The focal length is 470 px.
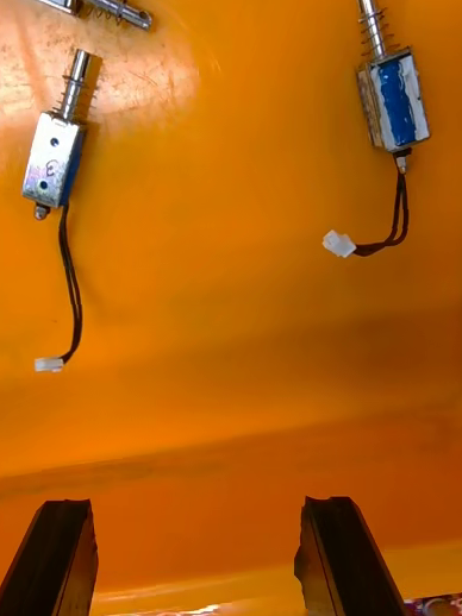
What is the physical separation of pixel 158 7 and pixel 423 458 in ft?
0.668

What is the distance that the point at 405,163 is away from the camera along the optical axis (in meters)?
0.165

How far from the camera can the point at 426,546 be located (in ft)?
0.573

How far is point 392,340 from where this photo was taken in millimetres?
212

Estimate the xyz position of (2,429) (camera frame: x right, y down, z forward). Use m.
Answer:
(-0.110, 0.059, 0.220)

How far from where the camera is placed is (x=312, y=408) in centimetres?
22.6

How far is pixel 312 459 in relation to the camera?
0.217 m

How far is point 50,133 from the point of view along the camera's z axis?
148 millimetres

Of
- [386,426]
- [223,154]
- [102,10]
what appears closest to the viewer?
[102,10]

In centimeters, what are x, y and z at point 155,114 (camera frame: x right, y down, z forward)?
(-2.7, -6.8, 16.2)

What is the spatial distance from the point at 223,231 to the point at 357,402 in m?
0.107

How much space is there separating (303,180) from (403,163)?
0.035 metres

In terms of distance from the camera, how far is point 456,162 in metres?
0.177

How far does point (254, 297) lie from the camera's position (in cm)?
19.7

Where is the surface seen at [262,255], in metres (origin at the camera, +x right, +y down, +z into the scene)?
(0.012, -0.021, 0.189)

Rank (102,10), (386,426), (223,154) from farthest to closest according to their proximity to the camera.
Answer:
(386,426)
(223,154)
(102,10)

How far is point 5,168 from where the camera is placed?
166 millimetres

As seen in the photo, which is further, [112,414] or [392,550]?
[112,414]

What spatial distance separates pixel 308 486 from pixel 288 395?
4.0cm

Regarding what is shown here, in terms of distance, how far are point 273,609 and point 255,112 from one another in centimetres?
18.6

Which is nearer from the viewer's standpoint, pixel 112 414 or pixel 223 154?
pixel 223 154

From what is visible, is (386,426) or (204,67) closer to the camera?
(204,67)
